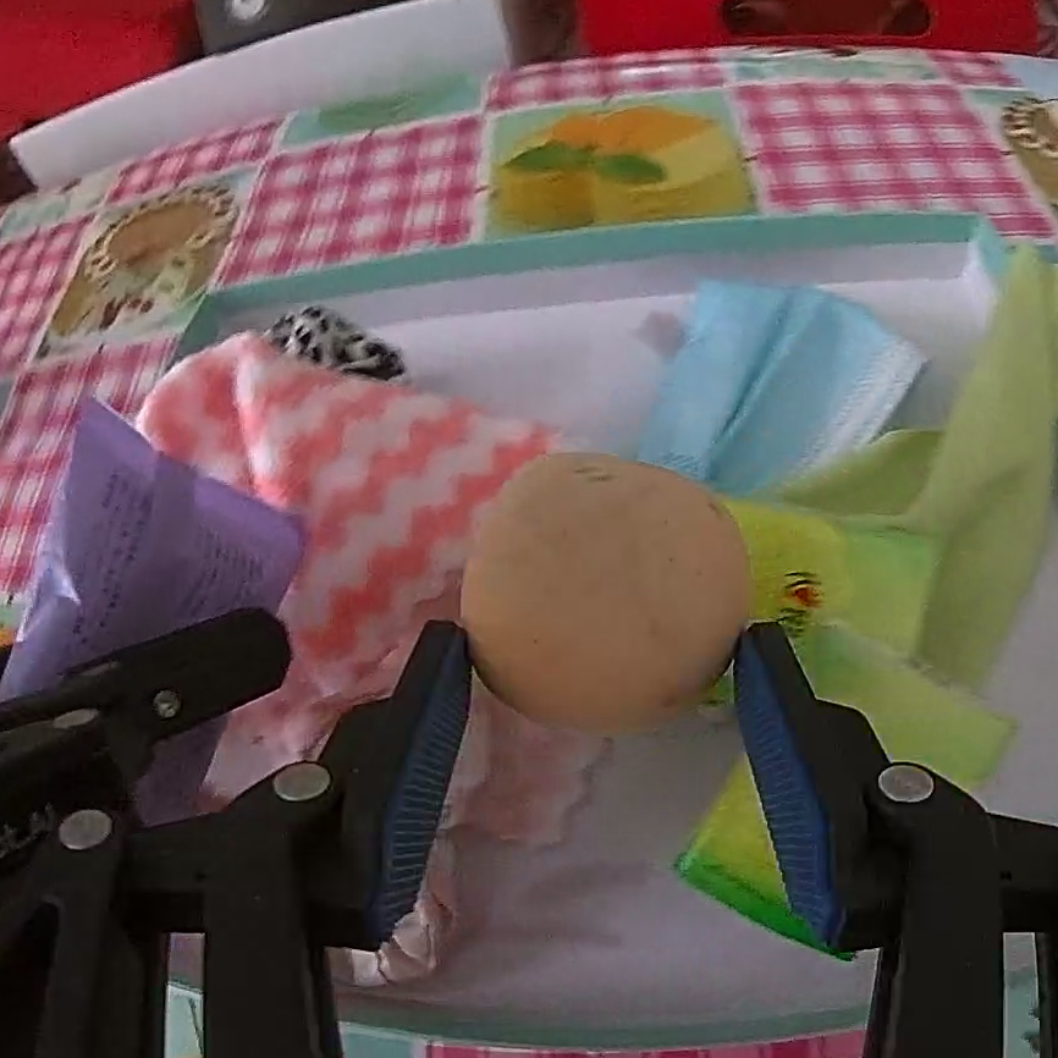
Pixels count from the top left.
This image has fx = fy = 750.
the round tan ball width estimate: 4.5 cm
